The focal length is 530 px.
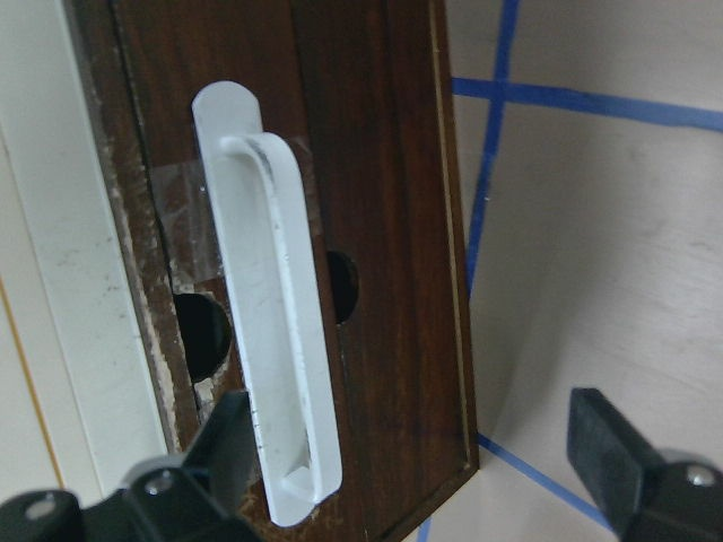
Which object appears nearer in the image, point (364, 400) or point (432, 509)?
point (364, 400)

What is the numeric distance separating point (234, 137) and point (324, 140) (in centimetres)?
5.7

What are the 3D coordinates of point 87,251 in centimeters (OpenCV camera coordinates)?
(-10.2, -0.6, 19.0)

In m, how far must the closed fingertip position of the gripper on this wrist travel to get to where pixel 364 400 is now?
0.138

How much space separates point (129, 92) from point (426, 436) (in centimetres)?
25.5

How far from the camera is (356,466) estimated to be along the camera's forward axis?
293 mm

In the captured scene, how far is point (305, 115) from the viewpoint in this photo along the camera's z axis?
0.804 ft

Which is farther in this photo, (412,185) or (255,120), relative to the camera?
(412,185)

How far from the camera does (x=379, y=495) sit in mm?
309

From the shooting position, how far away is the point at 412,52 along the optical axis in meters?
0.291

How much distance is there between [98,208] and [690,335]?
272mm

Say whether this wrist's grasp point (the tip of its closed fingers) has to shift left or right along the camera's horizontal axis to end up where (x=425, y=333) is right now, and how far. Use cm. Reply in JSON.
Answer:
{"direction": "right", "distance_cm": 2.2}

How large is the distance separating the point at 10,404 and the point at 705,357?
29.9 cm

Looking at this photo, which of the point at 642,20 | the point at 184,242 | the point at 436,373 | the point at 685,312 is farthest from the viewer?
the point at 436,373

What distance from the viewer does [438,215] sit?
0.320m

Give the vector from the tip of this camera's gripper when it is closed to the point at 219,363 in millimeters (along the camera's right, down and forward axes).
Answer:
(-76, 2, 69)

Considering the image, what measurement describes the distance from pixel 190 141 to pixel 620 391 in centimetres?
25.7

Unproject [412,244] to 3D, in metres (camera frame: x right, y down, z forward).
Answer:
(0.025, -0.014, 0.307)

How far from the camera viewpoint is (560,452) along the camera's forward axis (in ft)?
1.096

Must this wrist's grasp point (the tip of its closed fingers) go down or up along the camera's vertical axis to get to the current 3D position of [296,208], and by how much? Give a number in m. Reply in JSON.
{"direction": "up", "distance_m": 0.062}

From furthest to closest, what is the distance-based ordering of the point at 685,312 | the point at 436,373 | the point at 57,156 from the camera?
the point at 436,373 > the point at 685,312 > the point at 57,156

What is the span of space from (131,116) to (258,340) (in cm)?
10.3

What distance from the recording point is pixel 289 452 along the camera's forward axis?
9.83 inches

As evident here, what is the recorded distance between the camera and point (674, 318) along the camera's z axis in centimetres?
26.5

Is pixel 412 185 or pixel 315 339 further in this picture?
pixel 412 185

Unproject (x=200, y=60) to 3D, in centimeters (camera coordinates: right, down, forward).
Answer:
(-6.6, -8.2, 20.6)

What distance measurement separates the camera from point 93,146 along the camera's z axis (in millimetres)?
187
